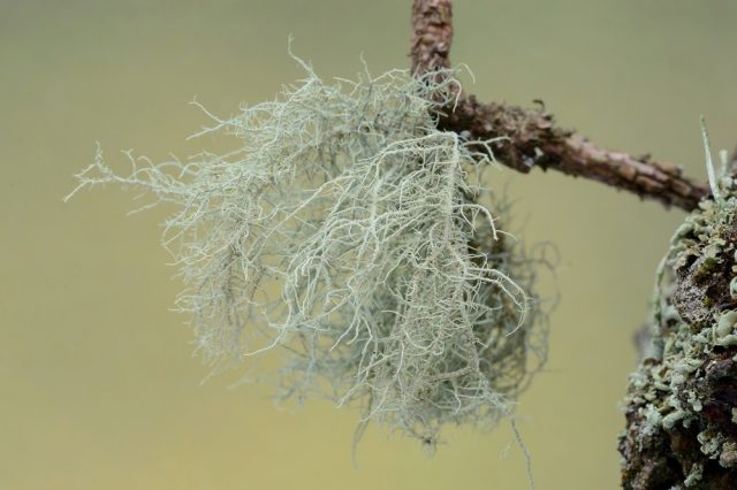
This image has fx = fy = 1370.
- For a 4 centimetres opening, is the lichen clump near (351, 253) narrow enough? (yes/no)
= no
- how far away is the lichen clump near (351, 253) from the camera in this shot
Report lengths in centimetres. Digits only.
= 20.2
